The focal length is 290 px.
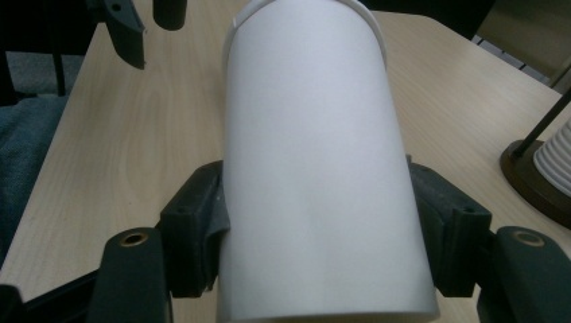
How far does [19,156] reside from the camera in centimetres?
23.7

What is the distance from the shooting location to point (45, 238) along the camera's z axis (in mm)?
150

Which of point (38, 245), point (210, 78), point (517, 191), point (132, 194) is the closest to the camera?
point (38, 245)

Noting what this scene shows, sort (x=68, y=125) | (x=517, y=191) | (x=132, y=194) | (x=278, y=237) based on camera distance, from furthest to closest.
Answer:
(x=517, y=191)
(x=68, y=125)
(x=132, y=194)
(x=278, y=237)

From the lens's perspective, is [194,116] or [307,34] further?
[194,116]

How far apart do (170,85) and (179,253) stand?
0.791ft

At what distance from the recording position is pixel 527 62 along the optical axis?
1.390 m

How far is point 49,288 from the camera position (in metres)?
0.134

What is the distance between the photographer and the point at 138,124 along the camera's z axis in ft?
0.739

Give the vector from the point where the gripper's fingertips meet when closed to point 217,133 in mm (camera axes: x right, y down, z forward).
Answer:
(-62, -29, 120)

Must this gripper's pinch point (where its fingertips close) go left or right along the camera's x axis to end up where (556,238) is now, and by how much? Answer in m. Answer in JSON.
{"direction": "right", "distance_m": 0.186}

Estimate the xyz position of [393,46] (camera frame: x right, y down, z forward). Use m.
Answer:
(0.166, -0.176, 0.445)

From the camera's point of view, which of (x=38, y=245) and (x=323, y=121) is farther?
(x=38, y=245)

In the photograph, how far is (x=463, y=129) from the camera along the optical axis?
299mm

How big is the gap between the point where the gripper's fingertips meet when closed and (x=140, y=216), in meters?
0.111

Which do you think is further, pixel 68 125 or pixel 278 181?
pixel 68 125

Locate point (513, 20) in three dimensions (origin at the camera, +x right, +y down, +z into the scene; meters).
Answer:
(1.136, -0.700, 1.443)

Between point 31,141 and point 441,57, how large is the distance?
514 mm

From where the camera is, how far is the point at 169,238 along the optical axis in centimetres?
6.3

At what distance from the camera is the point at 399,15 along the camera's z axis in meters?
0.576

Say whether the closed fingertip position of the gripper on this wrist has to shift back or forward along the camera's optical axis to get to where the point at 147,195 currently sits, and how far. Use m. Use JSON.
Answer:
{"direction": "forward", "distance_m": 0.067}

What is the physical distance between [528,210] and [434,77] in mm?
218

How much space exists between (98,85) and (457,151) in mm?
326

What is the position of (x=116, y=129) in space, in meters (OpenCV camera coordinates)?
(-0.126, -0.024, 0.217)

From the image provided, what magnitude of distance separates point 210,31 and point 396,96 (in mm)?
243

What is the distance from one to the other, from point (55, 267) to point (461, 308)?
0.691ft

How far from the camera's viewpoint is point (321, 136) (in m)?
0.063
